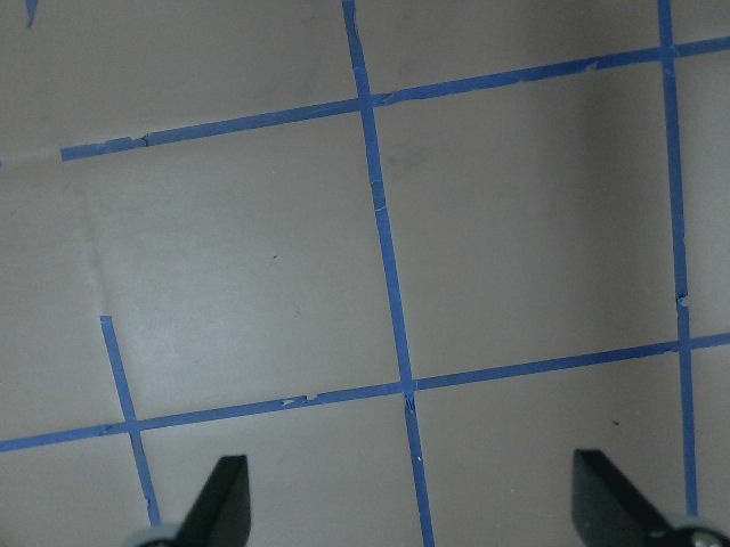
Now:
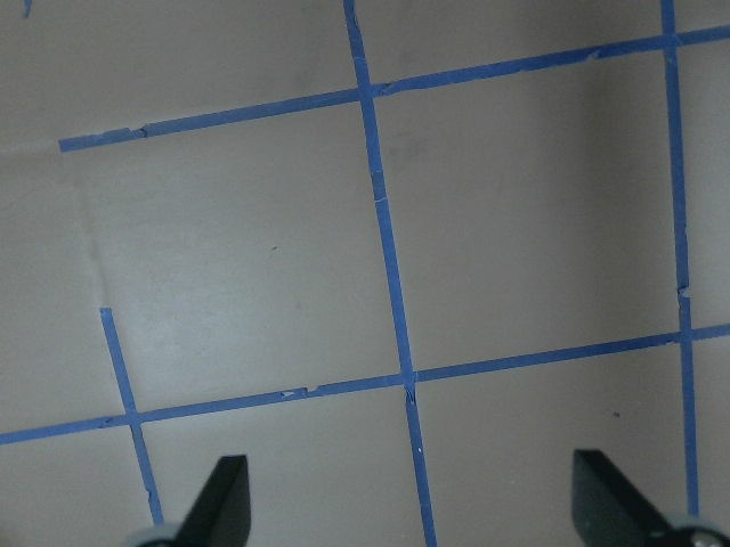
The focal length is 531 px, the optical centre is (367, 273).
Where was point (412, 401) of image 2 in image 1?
[411, 410]
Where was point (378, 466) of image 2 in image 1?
[377, 475]
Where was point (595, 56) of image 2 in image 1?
[594, 67]
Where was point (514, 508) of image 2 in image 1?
[514, 517]
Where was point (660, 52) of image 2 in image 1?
[658, 64]
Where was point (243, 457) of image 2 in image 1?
on the gripper
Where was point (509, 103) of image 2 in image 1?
[508, 113]
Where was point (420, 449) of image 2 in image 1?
[419, 458]
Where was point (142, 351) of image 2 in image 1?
[141, 359]
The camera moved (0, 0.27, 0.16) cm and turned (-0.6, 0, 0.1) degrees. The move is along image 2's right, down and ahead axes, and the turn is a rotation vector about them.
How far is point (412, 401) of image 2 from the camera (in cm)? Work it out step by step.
Same point in image 1: (411, 410)
Lens distortion: small
Without the rotation = (411, 410) rotated by (0.6, 0, -0.1) degrees = (411, 404)
Parallax in y = 404 - 401 = 3 px, too small to triangulate
Estimated depth: about 46.6 cm
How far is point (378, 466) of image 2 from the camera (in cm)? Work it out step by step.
Same point in image 1: (377, 475)
Lens distortion: small
Without the rotation = (377, 475) rotated by (0.6, 0, -0.1) degrees = (377, 469)
Parallax in y = 469 - 466 = 3 px, too small to triangulate
Estimated depth: about 47.8 cm
